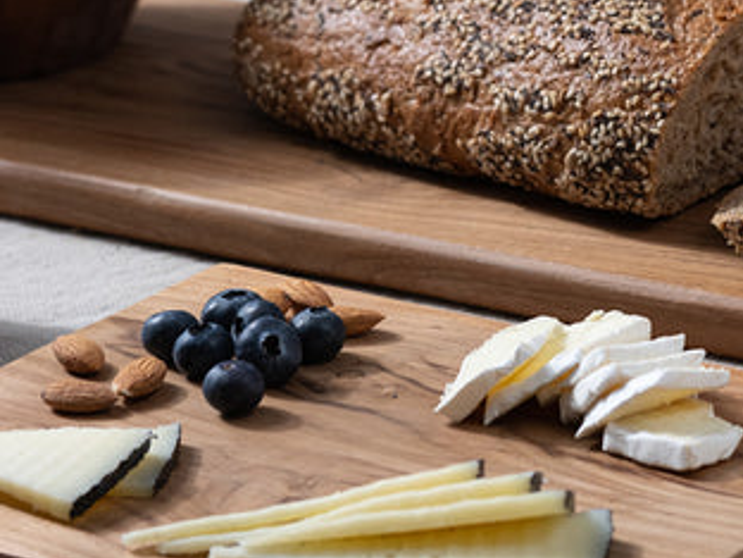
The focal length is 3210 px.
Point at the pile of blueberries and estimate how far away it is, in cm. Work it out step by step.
Pixel: (241, 346)
Opposite edges: (146, 349), (344, 339)
Size in the image = sqrt((344 - 146)**2 + (349 - 339)**2) = 198 px
Physical size ~ 4.9 cm
Depth = focal length * physical size / size in the image = 3210 * 4.9 / 198 = 79.4 cm
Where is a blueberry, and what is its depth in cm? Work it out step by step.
Pixel: (270, 349)
Opposite edges: (246, 325), (294, 370)
Size in the image = sqrt((294 - 246)**2 + (370 - 325)**2) = 66 px
Physical size ~ 1.6 cm
Depth = focal length * physical size / size in the image = 3210 * 1.6 / 66 = 77.8 cm
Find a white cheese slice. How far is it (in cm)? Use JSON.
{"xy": [458, 556], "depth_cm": 70.3}
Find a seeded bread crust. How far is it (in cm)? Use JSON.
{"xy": [560, 46], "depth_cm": 93.2}
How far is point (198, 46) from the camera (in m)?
1.095
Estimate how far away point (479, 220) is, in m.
0.923
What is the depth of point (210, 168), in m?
0.972
